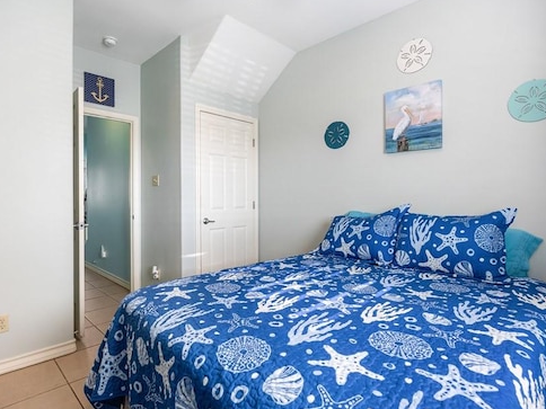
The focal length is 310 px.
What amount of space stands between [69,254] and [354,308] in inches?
78.7

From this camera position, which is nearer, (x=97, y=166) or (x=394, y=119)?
(x=394, y=119)

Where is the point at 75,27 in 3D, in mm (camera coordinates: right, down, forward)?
(-1758, -1571, 2546)

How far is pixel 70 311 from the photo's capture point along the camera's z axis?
2140 millimetres

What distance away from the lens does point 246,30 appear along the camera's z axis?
2800 millimetres

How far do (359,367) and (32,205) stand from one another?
2.19 m

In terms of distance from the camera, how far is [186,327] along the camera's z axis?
107cm

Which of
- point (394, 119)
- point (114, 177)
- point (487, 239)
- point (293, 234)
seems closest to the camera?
point (487, 239)

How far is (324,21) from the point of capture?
2703 mm

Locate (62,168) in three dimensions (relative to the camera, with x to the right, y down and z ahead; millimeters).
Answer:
(-1503, -258, 2052)

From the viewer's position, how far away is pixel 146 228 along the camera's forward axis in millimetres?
3299

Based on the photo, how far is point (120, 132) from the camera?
12.6 feet

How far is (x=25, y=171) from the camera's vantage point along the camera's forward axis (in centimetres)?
189

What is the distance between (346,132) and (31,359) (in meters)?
3.00

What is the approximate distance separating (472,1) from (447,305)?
213cm

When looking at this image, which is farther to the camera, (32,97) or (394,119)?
(394,119)

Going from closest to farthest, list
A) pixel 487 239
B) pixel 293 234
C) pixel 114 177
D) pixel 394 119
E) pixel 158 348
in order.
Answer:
1. pixel 158 348
2. pixel 487 239
3. pixel 394 119
4. pixel 293 234
5. pixel 114 177

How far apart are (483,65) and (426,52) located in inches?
15.9

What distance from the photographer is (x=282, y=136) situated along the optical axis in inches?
133

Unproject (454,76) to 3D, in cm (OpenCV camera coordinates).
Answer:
(129, -92, 230)

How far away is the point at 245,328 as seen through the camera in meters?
1.08

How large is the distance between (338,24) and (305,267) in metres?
2.17

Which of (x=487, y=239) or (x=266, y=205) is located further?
(x=266, y=205)
